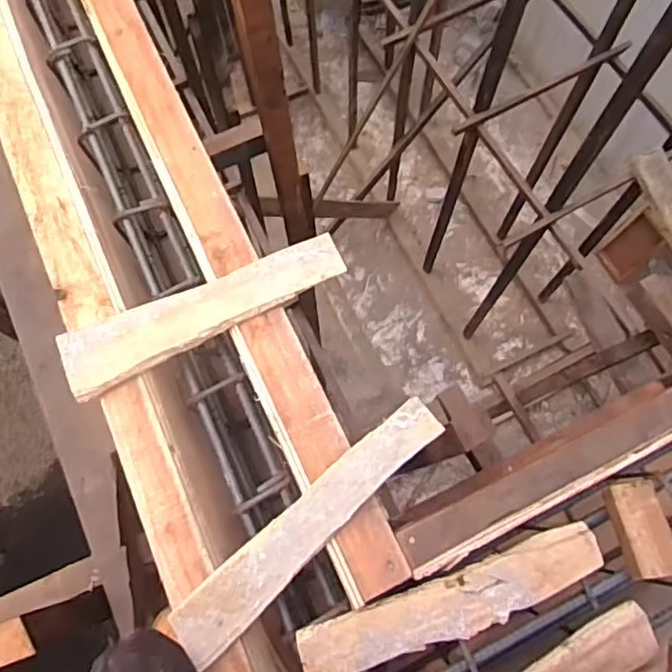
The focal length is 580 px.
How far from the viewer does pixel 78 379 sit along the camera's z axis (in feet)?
2.204

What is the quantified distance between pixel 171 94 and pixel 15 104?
0.699ft

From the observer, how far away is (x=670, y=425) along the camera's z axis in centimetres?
66.7

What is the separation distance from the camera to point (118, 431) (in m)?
0.676

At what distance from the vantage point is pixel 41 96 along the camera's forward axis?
0.839 metres

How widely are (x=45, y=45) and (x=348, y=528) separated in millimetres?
858

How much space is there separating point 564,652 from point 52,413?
0.839 metres

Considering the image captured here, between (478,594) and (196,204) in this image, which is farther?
(196,204)

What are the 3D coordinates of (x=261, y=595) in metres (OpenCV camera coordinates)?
(-0.075, 0.262, 0.603)

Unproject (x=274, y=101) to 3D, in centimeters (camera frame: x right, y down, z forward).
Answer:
(-11.7, -44.8, 109.7)

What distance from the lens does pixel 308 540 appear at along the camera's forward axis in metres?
0.617

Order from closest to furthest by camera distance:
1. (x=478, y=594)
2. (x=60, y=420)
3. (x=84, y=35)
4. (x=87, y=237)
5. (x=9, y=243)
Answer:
(x=478, y=594), (x=87, y=237), (x=84, y=35), (x=60, y=420), (x=9, y=243)

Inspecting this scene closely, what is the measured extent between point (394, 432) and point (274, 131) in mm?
796

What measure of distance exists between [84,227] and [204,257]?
16.2 cm

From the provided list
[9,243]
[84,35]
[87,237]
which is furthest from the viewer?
[9,243]

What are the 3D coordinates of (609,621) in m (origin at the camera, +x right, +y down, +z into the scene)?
(0.291, 0.302, 0.622)

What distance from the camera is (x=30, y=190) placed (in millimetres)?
766

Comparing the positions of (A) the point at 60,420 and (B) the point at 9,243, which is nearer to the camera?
(A) the point at 60,420

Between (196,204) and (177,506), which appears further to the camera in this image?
(196,204)

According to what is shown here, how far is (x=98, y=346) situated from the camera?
26.89 inches

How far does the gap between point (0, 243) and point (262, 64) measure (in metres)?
0.596

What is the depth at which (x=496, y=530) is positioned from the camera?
0.630 meters

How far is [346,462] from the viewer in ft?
2.112
